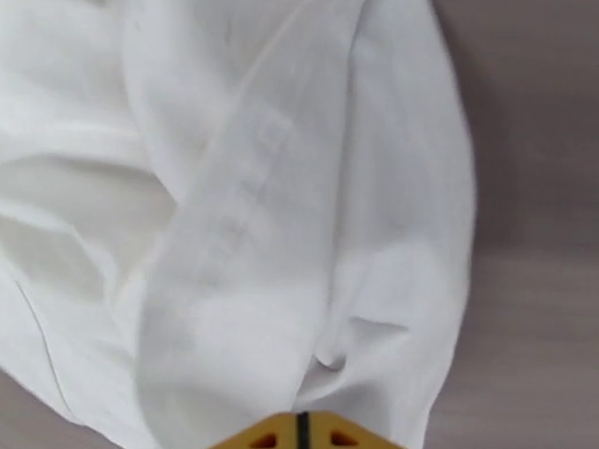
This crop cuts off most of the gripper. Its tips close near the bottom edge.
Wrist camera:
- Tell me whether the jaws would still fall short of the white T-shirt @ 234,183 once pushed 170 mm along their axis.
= No
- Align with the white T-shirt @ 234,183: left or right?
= left
